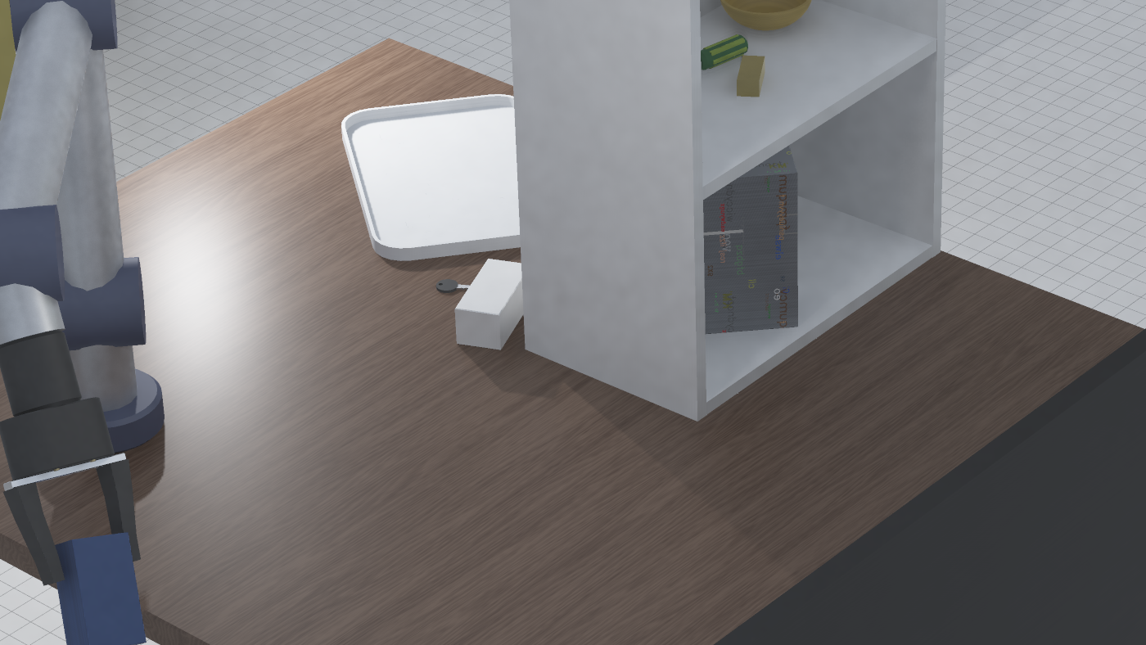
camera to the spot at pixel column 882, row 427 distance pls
11.3 ft.
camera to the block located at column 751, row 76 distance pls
11.5 ft.
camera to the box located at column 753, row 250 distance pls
11.6 ft.
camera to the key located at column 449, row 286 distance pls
12.1 ft.
